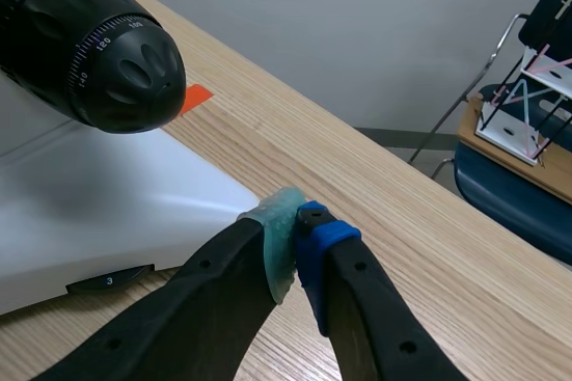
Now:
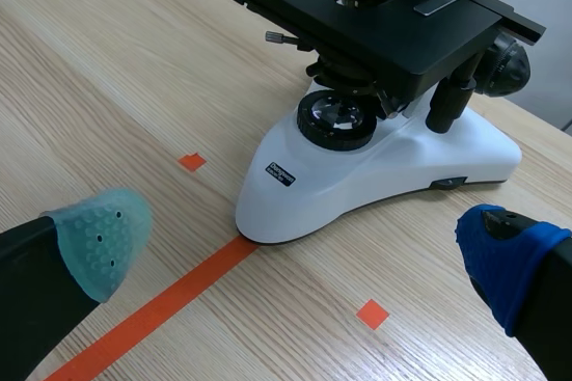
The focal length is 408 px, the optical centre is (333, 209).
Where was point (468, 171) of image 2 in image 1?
[146, 257]
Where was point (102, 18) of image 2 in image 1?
out of view
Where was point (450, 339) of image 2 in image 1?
out of view
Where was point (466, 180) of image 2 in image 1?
[155, 268]
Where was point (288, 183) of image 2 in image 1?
out of view
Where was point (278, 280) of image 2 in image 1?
out of view
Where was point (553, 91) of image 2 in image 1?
[439, 69]
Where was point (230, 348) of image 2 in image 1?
out of view
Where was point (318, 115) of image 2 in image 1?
out of view
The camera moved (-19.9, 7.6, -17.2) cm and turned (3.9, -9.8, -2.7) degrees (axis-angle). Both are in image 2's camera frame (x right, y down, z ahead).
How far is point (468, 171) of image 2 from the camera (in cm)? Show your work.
Same point in image 1: (146, 257)
Lens distortion: small
With the camera's turn undone = (146, 257) rotated by (-3.9, 9.8, 2.7) degrees = (221, 275)
Shift in x = 221 - 468 = -247 px
Pixels from centre = 221 - 333 = -112 px
Depth = (focal length * move right - pixels from centre * move ahead) / shift = (408 * (-19.9) - (-112) * (-17.2)) / (-247) = (-8119.2 - 1926.4) / (-247) = -10045.6 / (-247) = 40.7 cm
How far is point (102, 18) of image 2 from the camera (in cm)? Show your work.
Same point in image 1: out of view, so can't triangulate
Depth by eye ~ 49.3 cm
